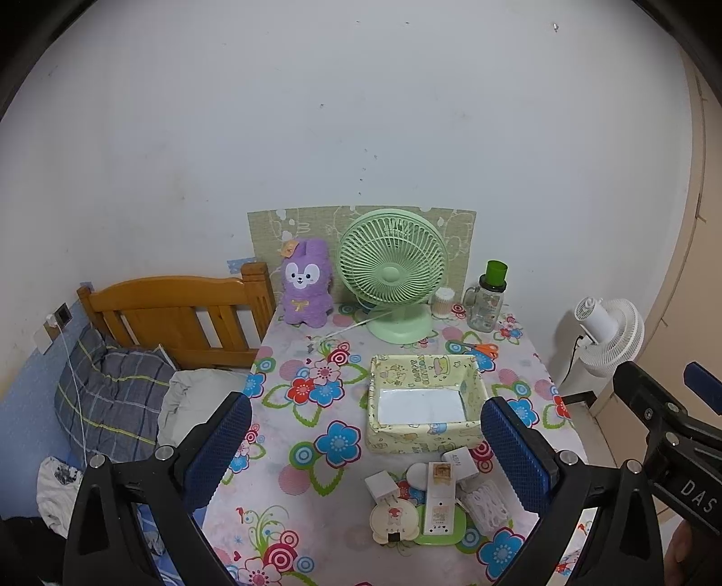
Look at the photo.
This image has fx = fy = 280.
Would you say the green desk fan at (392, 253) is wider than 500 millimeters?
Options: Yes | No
No

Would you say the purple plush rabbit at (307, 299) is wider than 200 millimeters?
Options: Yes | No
No

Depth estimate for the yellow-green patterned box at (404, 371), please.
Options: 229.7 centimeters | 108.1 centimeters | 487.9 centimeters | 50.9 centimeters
50.9 centimeters

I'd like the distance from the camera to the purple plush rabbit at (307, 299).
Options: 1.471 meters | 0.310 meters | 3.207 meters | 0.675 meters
0.675 meters

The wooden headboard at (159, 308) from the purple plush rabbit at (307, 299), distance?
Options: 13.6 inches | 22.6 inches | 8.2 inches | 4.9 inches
22.6 inches

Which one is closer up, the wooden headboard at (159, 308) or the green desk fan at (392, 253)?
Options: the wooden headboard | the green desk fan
the green desk fan

